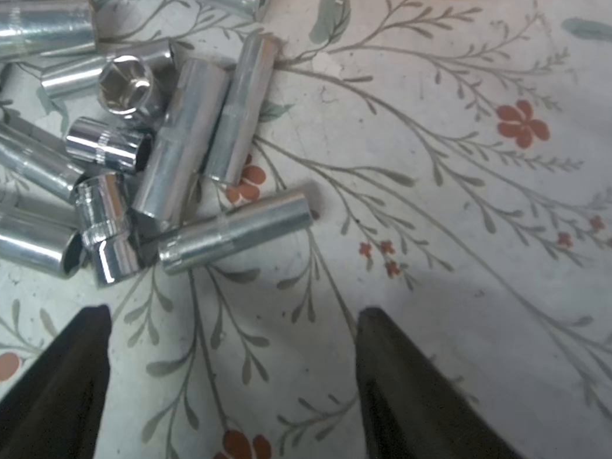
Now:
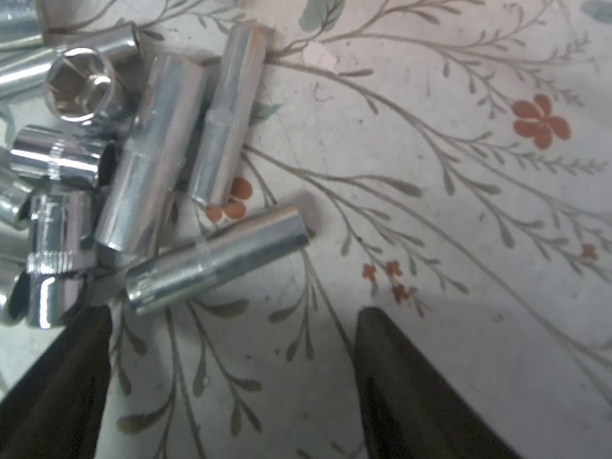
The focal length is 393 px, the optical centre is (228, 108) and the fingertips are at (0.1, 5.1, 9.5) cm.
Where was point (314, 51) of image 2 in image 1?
[322, 60]
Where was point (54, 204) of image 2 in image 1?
[93, 187]
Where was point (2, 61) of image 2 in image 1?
[60, 64]
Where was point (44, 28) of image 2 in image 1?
[96, 38]
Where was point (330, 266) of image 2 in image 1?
[331, 243]
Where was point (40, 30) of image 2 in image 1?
[94, 39]
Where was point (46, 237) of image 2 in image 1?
[88, 213]
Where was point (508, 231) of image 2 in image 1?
[491, 219]
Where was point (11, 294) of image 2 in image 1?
[65, 253]
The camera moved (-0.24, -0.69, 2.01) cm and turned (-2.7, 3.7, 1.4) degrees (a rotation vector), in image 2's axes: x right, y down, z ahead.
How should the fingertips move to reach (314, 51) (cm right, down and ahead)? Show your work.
In image 1: (322, 60)
Lens distortion: small
Without the rotation = (322, 60) rotated by (2.7, -3.7, -1.4) degrees = (295, 40)
Shift in x = 295 − 314 = -19 px
Pixels from centre = 295 − 228 = 67 px
Depth = (focal length × move right − pixels from centre × move ahead) / shift = (393 × (-0.24) − 67 × 2.01) / (-19) = (-94.32 − 134.67) / (-19) = -228.99 / (-19) = 12.1 cm
Right of the camera ≈ 2.6 cm
Down from the camera ≈ -1.6 cm
From the fingertips = (right, down, depth) − fingertips = (2.6, -1.6, 12.1) − (0.1, 5.1, 9.5) = (2.5, -6.7, 2.6) cm
Between the fingers? no
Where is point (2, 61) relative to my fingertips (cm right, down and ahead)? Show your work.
In image 1: (60, 64)
Lens distortion: small
Without the rotation = (60, 64) rotated by (2.7, -3.7, -1.4) degrees = (27, 48)
Shift in x = 27 − 2 = 25 px
Pixels from centre = 27 − 228 = -201 px
Depth = (focal length × move right − pixels from centre × move ahead) / shift = (393 × (-0.24) − (-201) × 2.01) / 25 = (-94.32 − (-404.01)) / 25 = 309.69 / 25 = 12.4 cm
Right of the camera = (x − centre x) × depth / focal length = (2 − 228) × 12.4 / 393 = -7.1 cm
Down from the camera = (y − centre y) × depth / focal length = (61 − 108) × 12.4 / 393 = -1.5 cm
From the fingertips = (right, down, depth) − fingertips = (-7.1, -1.5, 12.4) − (0.1, 5.1, 9.5) = (-7.2, -6.6, 2.9) cm
Between the fingers? no
